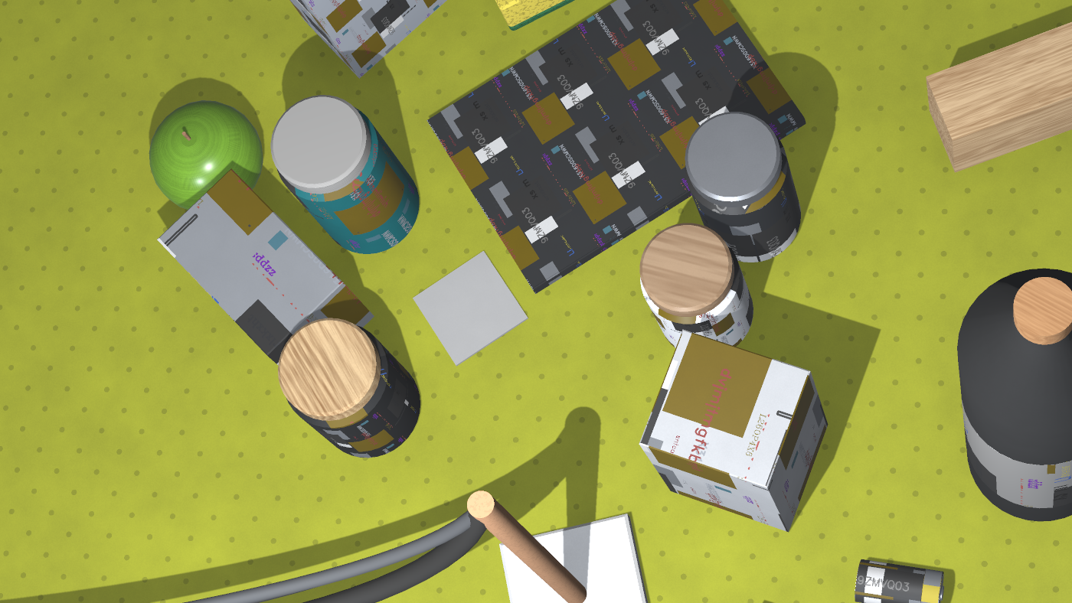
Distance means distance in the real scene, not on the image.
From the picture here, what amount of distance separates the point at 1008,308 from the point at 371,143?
0.447 metres

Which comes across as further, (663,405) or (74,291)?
(74,291)

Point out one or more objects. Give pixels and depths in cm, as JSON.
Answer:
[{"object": "box", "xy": [735, 429], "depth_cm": 134.0}]

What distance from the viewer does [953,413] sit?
1.451 m

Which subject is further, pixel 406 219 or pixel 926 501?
pixel 406 219

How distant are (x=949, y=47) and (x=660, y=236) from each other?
0.255m

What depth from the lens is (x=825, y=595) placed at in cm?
143.4

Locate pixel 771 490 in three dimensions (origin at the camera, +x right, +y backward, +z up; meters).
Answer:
(0.135, -1.343, -0.108)

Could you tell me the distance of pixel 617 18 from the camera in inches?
61.45

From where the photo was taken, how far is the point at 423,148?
5.159 ft

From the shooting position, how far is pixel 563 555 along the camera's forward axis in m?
1.458

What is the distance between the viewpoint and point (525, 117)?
1553 millimetres

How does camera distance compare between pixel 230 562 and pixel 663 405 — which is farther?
pixel 230 562

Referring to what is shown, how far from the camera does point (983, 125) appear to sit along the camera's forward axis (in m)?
1.439

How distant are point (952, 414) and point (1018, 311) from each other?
0.315 meters

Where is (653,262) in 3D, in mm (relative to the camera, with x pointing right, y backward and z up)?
(70, -1408, 23)

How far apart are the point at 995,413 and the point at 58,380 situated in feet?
2.187

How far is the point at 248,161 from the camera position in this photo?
1542 millimetres
